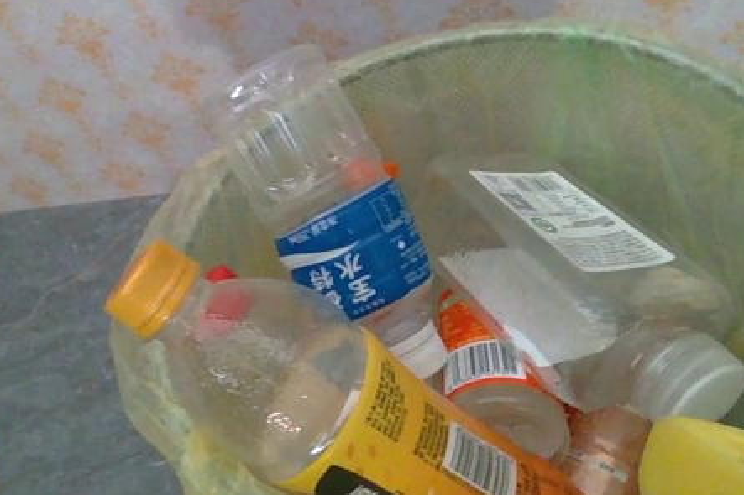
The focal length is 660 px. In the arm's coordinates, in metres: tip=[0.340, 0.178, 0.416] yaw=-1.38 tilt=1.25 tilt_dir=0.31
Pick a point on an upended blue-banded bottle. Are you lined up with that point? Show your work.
Upended blue-banded bottle: at (304, 161)
Spot straight below the gripper: below the image
Offset right in the image ≈ -0.038 m
Offset up in the image ≈ 0.170 m
Image right, in the arm's axes = (cos(yaw), sin(yaw)) = (cos(-1.38), sin(-1.38)) = (0.190, -0.982)
Image up, in the arm's axes = (-sin(yaw), cos(yaw)) = (0.982, 0.190)
Move = offset right × image right + offset up × image up = -0.038 × (0.190, -0.982) + 0.170 × (0.982, 0.190) = (0.160, 0.070) m
Target = tip + move = (0.340, 0.178) + (0.160, 0.070) = (0.500, 0.248) m
Distance to move = √(0.160² + 0.070²) = 0.175 m
Lined up (within 0.02 m)? 0.175 ≥ 0.02, so no
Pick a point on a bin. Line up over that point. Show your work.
Bin: at (686, 138)
Spot straight below the gripper: below the image
Offset right in the image ≈ 0.123 m
Offset up in the image ≈ 0.185 m
Image right, in the arm's axes = (cos(yaw), sin(yaw)) = (cos(-1.38), sin(-1.38)) = (0.190, -0.982)
Image up, in the arm's axes = (-sin(yaw), cos(yaw)) = (0.982, 0.190)
Move = offset right × image right + offset up × image up = 0.123 × (0.190, -0.982) + 0.185 × (0.982, 0.190) = (0.205, -0.086) m
Target = tip + move = (0.340, 0.178) + (0.205, -0.086) = (0.545, 0.092) m
Distance to move = √(0.205² + (-0.086)²) = 0.222 m
Lined up already (within 0.02 m)? 0.222 ≥ 0.02, so no
